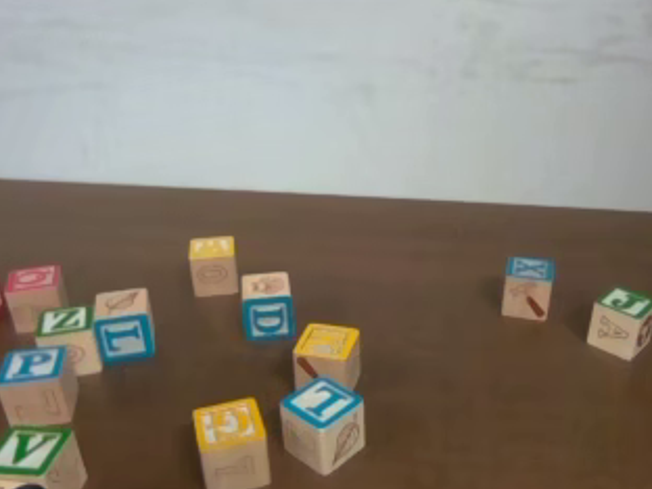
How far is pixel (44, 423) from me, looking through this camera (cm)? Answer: 37.4 cm.
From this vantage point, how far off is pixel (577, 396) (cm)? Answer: 37.4 cm.
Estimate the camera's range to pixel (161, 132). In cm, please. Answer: 65.6 cm.
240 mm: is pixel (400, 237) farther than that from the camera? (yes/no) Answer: Yes.
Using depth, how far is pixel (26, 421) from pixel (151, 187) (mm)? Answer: 341 mm.
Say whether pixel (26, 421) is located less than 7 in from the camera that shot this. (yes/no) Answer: No.
